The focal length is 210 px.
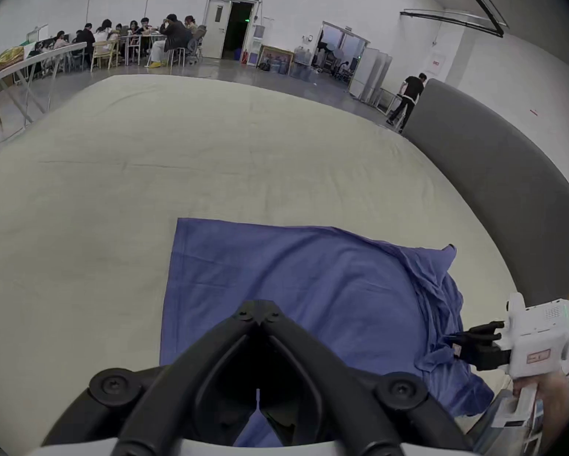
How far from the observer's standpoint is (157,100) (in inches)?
21.32

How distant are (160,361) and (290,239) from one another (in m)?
0.24

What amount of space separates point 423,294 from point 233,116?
672mm

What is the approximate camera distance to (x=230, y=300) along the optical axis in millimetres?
232

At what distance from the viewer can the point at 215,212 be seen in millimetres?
311

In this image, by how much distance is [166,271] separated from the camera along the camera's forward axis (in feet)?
0.74

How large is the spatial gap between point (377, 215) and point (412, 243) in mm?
107

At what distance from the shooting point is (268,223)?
0.33 meters

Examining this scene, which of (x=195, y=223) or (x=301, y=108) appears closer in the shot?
(x=195, y=223)

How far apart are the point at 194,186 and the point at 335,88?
7.60 m

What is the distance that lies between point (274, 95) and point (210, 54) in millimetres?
6528

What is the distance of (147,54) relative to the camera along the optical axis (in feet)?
9.62

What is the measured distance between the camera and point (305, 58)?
16.099 feet

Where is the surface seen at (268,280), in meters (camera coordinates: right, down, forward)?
(-0.020, 0.068, 0.265)

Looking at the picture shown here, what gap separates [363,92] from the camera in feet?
17.80

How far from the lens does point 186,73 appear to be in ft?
9.79

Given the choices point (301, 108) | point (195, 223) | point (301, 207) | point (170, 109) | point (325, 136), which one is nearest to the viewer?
point (195, 223)

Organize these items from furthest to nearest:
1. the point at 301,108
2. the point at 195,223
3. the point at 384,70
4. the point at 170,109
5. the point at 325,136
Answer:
the point at 384,70 → the point at 301,108 → the point at 325,136 → the point at 170,109 → the point at 195,223

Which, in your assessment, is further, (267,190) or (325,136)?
(325,136)

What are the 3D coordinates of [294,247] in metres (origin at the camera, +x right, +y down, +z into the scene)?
(0.016, 0.029, 0.313)

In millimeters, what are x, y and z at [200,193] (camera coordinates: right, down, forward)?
(-141, -57, 328)

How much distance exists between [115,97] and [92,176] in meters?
0.54
